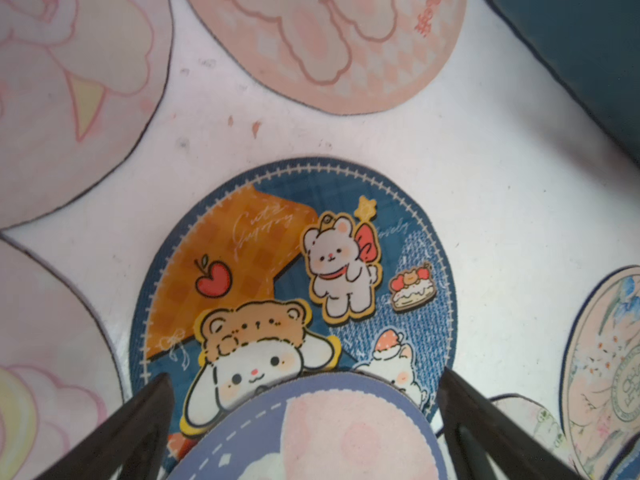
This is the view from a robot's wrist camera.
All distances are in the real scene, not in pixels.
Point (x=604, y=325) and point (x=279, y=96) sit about 30 cm from each other.
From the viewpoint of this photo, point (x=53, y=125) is 10 cm away.
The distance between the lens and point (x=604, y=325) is 23 cm.
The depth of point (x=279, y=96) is 14 cm.
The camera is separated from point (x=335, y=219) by 15 cm.
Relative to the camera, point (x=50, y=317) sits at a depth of 10 cm.
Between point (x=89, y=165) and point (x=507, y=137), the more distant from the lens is point (x=507, y=137).
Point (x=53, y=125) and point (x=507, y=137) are 25 cm apart.
